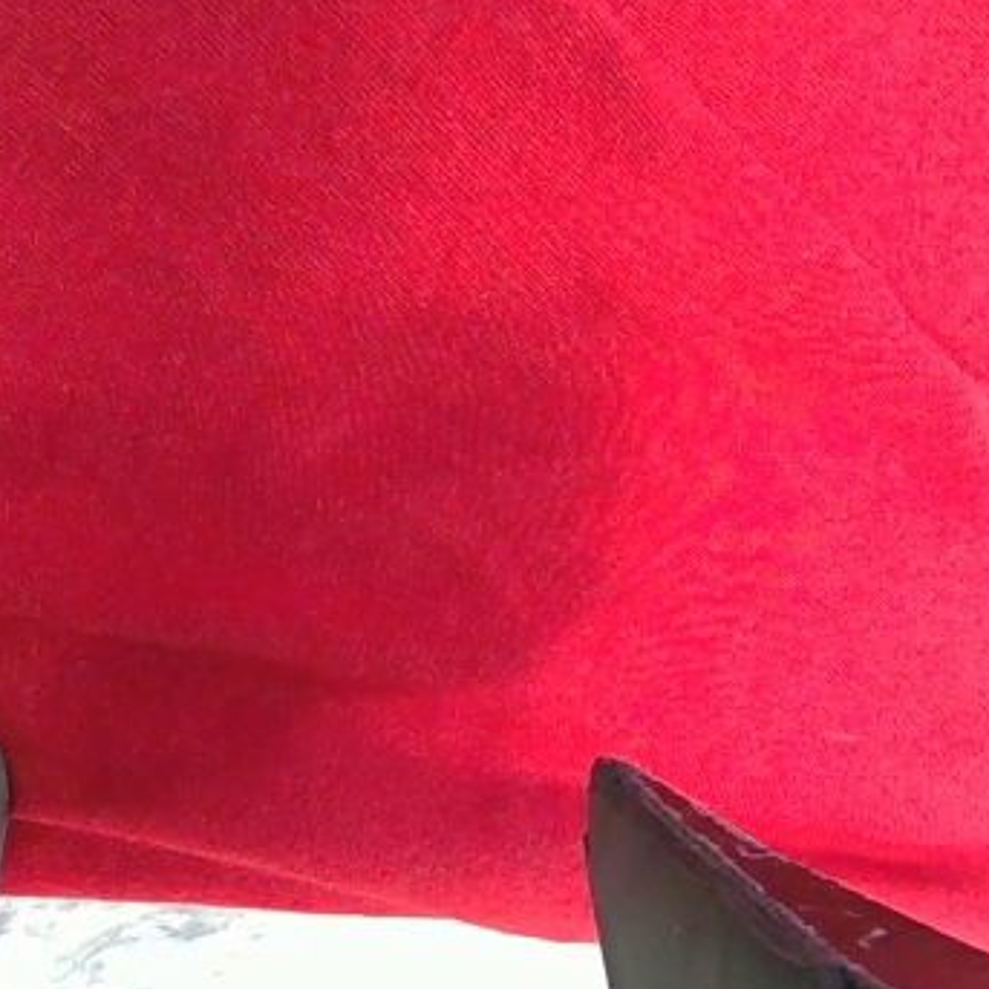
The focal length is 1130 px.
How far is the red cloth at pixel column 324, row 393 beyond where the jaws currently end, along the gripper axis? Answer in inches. around 1.4in
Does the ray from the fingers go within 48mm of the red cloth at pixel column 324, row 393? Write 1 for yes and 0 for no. 1
